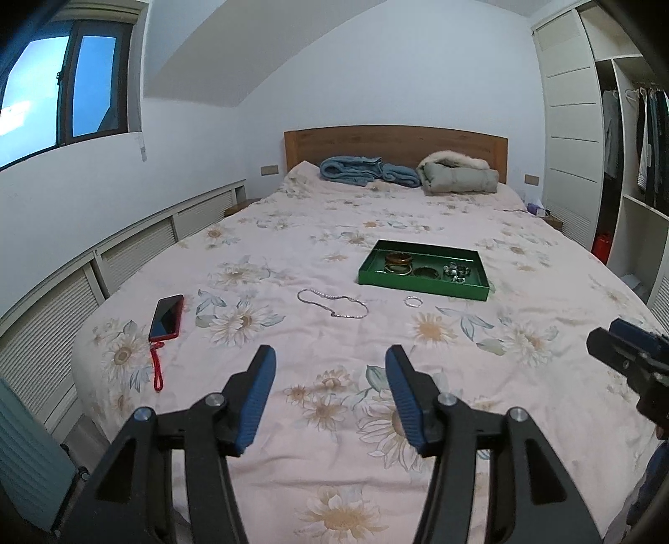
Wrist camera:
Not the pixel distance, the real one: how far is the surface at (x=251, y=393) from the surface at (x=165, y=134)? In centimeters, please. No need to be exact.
175 cm
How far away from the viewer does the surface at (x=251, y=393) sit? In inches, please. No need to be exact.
3 in
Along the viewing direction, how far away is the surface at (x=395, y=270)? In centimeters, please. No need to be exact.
64 cm
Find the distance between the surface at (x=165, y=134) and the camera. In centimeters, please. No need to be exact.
115 cm
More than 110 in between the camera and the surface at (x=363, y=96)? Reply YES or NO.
NO
